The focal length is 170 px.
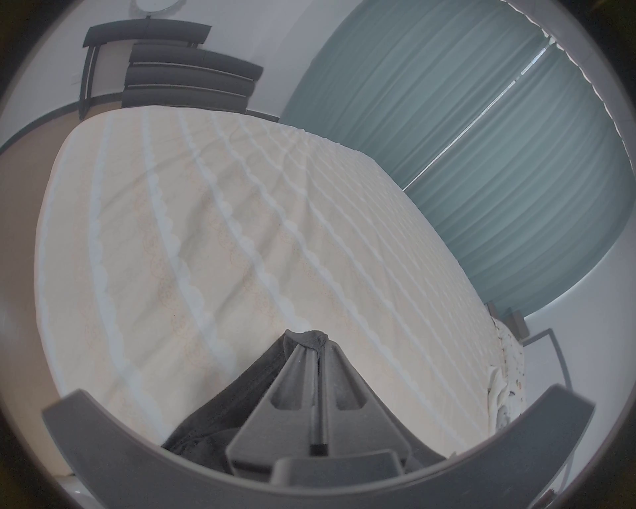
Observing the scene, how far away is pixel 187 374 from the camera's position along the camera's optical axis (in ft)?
0.318

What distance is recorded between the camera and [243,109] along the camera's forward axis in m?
1.408

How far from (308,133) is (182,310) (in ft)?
2.402

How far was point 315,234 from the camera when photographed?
0.273 m

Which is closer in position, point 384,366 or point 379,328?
point 384,366

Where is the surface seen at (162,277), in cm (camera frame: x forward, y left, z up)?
(12.2, 14.0, -2.0)

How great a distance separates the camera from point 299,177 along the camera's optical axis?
0.352 m

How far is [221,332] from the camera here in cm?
13.1

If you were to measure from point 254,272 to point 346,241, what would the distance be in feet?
0.605

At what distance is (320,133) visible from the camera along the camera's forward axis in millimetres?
1606

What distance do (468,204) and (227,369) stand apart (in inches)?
65.54

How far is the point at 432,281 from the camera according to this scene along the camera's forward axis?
1.526 ft

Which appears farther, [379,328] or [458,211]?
[458,211]

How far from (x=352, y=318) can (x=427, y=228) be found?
0.894m

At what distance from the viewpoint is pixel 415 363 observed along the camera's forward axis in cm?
23.7

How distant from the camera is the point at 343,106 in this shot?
4.408 feet

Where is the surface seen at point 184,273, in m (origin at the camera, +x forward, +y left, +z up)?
(0.137, 0.125, -0.018)

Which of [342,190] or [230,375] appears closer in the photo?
[230,375]

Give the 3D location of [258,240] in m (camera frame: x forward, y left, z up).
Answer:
(0.207, 0.072, 0.018)

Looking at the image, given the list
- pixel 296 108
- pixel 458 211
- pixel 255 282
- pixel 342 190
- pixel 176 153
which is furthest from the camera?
pixel 296 108

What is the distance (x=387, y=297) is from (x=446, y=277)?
49.2cm

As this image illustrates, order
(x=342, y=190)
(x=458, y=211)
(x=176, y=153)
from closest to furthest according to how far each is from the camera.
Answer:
(x=176, y=153)
(x=342, y=190)
(x=458, y=211)

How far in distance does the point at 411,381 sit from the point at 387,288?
16.6 cm
